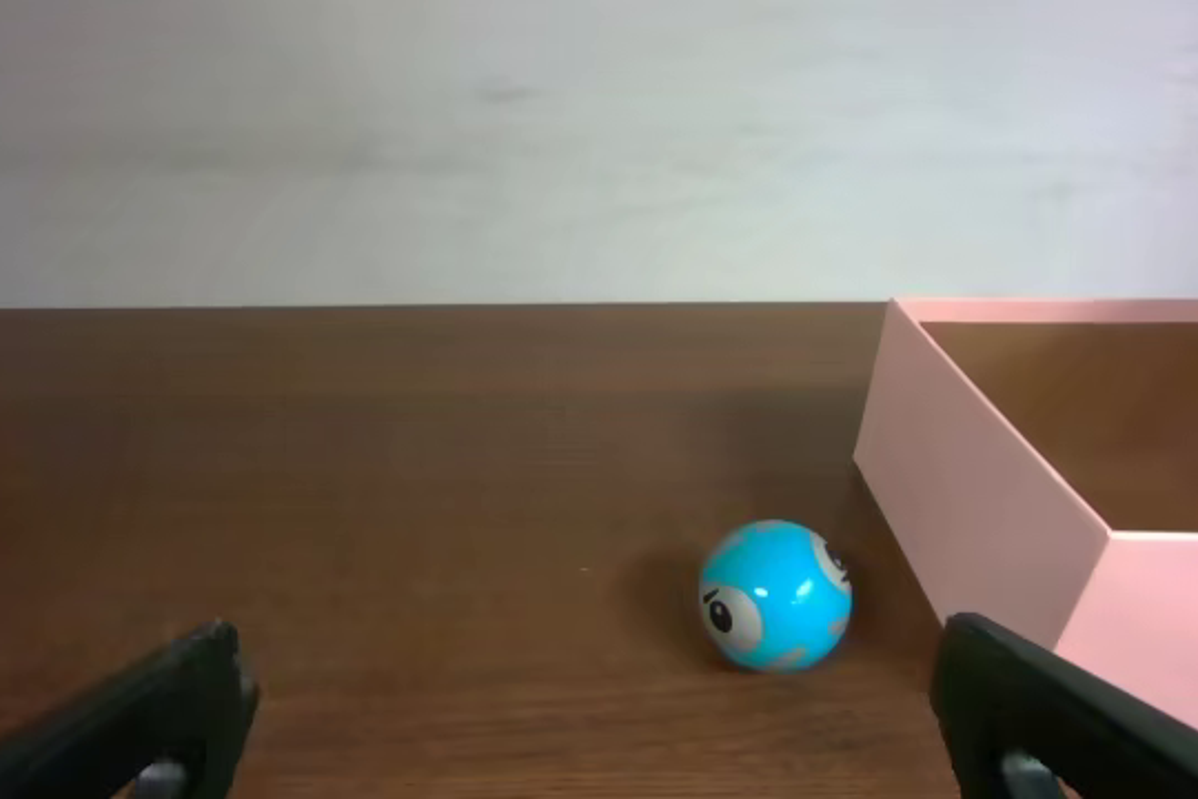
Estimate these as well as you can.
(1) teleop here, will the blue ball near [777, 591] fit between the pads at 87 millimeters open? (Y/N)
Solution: Y
